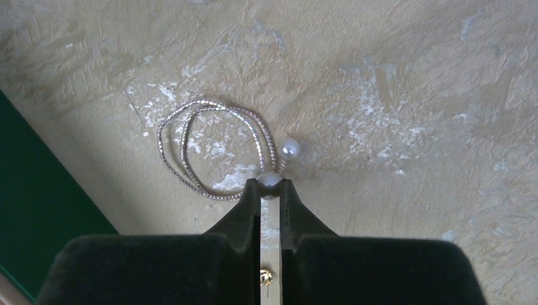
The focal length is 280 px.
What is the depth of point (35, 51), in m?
0.144
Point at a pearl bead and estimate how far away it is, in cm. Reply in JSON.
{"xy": [290, 149], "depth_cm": 15.1}
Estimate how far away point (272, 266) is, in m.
0.098
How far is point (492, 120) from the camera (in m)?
0.138
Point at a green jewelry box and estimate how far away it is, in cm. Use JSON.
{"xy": [49, 212], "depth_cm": 14.7}
